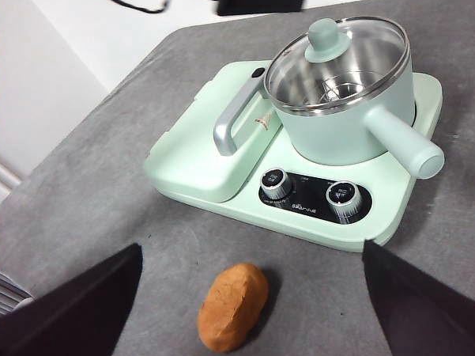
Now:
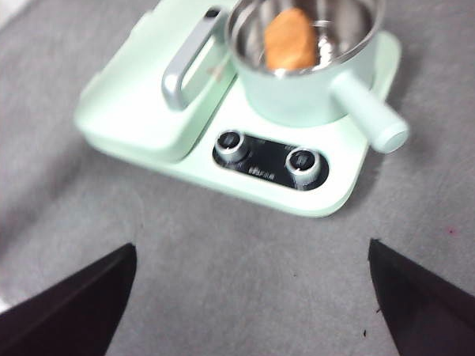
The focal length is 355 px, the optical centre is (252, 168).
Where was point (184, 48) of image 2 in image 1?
[235, 101]
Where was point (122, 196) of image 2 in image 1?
[182, 237]
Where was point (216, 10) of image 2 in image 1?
[262, 70]
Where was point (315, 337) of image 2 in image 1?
out of view
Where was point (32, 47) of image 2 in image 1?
[120, 118]
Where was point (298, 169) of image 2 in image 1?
[339, 202]
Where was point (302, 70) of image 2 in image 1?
[335, 107]
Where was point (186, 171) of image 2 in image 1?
[236, 209]
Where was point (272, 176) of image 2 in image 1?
[314, 210]
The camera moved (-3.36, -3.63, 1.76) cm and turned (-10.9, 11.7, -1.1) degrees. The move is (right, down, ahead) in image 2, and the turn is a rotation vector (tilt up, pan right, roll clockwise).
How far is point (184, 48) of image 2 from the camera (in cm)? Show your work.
Match in image 1: (235, 101)
Lens distortion: small
With the camera's turn undone = (235, 101) rotated by (10.9, -11.7, 1.1) degrees = (159, 23)
Parallax in x = 159 - 184 = -25 px
Pixels from centre = 159 - 252 = -93 px
Depth = (focal length * move right - pixels from centre * move ahead) / parallax = (355 * (-3.36) - (-93) * 1.76) / (-25) = (-1192.8 - (-163.68)) / (-25) = -1029.12 / (-25) = 41.2 cm
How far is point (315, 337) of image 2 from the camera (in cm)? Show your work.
Match in image 1: out of view, so can't triangulate
Depth by eye ≈ 33.7 cm
